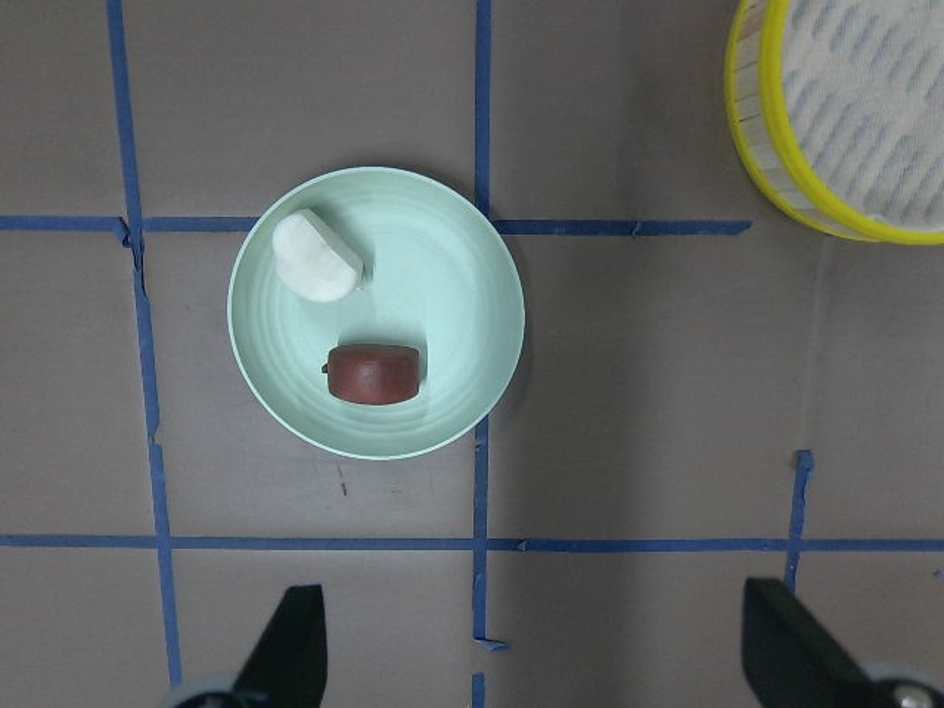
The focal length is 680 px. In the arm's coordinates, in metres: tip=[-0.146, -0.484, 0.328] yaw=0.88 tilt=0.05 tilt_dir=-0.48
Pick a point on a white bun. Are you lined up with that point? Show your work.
White bun: pixel (317, 255)
Spot straight below the gripper: (491, 362)
Gap right in the picture ≈ -0.115 m
Gap up in the picture ≈ 0.078 m
Picture right, in the arm's axes = (cos(yaw), sin(yaw)) = (cos(0.88), sin(0.88)) = (0.637, 0.771)
Picture up, in the arm's axes = (-sin(yaw), cos(yaw)) = (-0.771, 0.637)
Move = gap right · picture right + gap up · picture up = -0.115 · (0.637, 0.771) + 0.078 · (-0.771, 0.637) = (-0.133, -0.039) m
Target = tip + move = (-0.146, -0.484) + (-0.133, -0.039) = (-0.279, -0.523) m
Length of the move = √((-0.133)² + (-0.039)²) = 0.139 m
Lined up (within 0.02 m)? 0.139 ≥ 0.02, so no
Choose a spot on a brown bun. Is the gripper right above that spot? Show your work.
Brown bun: pixel (373, 375)
Spot straight below the gripper: (491, 362)
Gap right in the picture ≈ -0.081 m
Gap up in the picture ≈ -0.003 m
Picture right, in the arm's axes = (cos(yaw), sin(yaw)) = (cos(0.88), sin(0.88)) = (0.637, 0.771)
Picture up, in the arm's axes = (-sin(yaw), cos(yaw)) = (-0.771, 0.637)
Move = gap right · picture right + gap up · picture up = -0.081 · (0.637, 0.771) + (-0.003) · (-0.771, 0.637) = (-0.049, -0.064) m
Target = tip + move = (-0.146, -0.484) + (-0.049, -0.064) = (-0.195, -0.548) m
Length of the move = √((-0.049)² + (-0.064)²) = 0.081 m
Lined up (within 0.02 m)? 0.081 ≥ 0.02, so no
